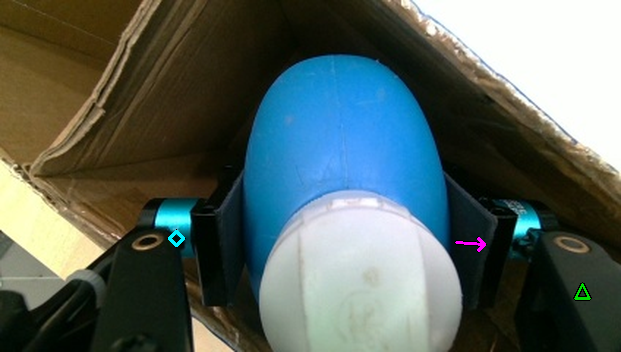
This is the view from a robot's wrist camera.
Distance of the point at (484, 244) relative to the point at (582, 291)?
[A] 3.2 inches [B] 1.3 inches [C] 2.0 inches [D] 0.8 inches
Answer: D
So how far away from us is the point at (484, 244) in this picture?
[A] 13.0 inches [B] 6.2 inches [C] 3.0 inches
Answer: C
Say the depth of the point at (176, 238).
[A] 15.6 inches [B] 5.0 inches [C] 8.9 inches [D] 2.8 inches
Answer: D
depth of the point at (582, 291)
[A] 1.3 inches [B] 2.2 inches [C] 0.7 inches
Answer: B
